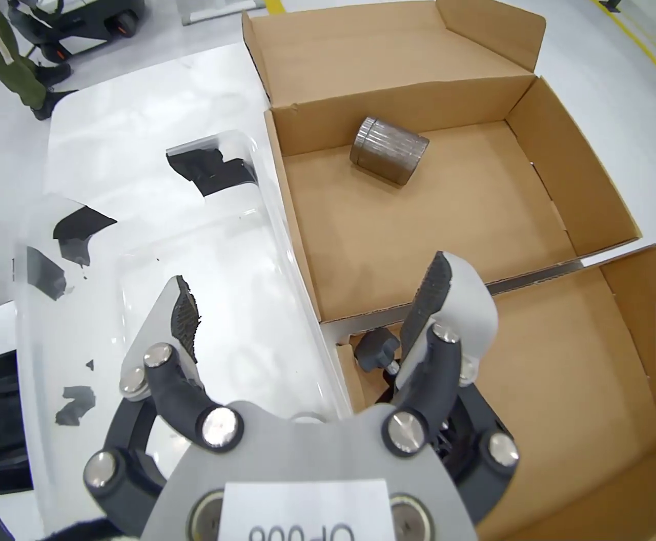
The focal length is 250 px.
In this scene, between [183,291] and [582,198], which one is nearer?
[183,291]

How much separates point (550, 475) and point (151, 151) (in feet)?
1.80

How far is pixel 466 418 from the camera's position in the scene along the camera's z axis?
72 mm

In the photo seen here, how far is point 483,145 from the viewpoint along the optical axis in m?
0.30

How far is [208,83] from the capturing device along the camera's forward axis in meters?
0.33

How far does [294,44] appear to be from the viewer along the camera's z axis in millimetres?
349

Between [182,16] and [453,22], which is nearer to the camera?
[453,22]

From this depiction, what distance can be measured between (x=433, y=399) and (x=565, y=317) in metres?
0.28

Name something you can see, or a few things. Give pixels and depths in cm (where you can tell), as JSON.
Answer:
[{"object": "clear bin", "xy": [280, 225]}, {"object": "black knob", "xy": [377, 347], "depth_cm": 15.8}]

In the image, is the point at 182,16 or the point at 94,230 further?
the point at 182,16

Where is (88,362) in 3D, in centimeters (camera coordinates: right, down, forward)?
(-23.3, 10.3, 23.5)

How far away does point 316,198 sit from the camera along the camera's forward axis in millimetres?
279

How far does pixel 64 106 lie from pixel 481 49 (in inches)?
23.44

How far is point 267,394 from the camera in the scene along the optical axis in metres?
0.23

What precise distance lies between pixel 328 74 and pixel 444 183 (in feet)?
0.60

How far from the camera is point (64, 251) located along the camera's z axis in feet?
0.66

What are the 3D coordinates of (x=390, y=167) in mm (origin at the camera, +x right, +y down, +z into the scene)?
(74, -99, 255)

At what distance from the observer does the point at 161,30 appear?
1257mm
